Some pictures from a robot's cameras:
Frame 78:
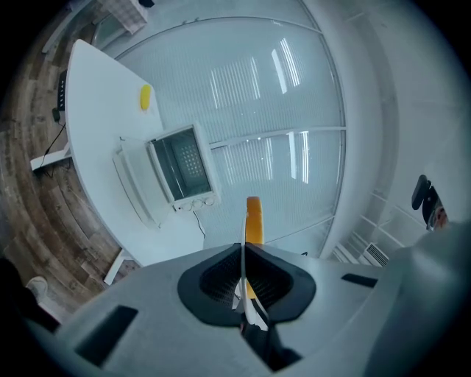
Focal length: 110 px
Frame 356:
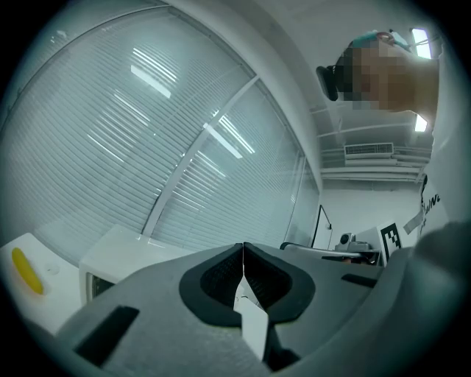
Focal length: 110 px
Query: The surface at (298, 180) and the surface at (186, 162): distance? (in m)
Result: 1.139 meters
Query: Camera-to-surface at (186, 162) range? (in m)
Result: 0.429 meters
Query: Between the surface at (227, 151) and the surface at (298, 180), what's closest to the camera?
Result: The surface at (227, 151)
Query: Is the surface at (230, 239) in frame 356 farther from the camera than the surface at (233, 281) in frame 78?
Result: Yes
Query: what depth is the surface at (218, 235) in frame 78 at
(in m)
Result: 1.005 meters
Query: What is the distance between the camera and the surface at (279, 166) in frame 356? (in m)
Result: 0.878 meters
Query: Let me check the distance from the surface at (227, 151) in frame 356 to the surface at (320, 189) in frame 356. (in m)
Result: 1.995 meters
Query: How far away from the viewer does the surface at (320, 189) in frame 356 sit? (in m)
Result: 1.760 meters
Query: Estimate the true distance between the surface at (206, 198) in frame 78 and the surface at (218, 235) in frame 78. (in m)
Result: 0.612 meters
